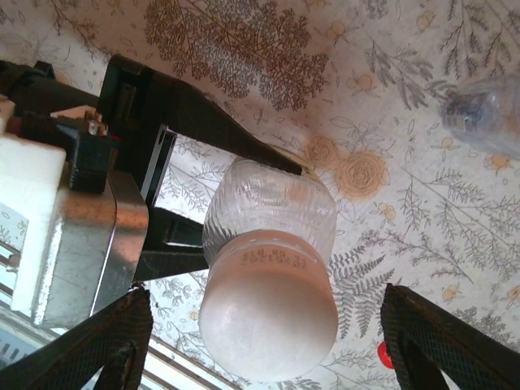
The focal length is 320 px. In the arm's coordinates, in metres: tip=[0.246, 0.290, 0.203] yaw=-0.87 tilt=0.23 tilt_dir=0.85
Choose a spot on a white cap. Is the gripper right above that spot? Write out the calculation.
White cap: pixel (268, 324)
Where the gripper would land: (267, 303)
Gap right in the picture ≈ 0.001 m
Gap up in the picture ≈ -0.001 m
Picture right, in the arm's axes = (cos(yaw), sin(yaw)) = (cos(-0.87), sin(-0.87)) = (0.645, -0.764)
Picture up, in the arm's axes = (-sin(yaw), cos(yaw)) = (0.764, 0.645)
Move = gap right · picture right + gap up · picture up = 0.001 · (0.645, -0.764) + (-0.001) · (0.764, 0.645) = (0.000, -0.001) m
Goal = tip + move = (0.246, 0.290) + (0.000, -0.001) = (0.246, 0.289) m
Distance to move = √(0.000² + (-0.001)²) = 0.001 m
Lined up (within 0.02 m)? 0.001 < 0.02, so yes
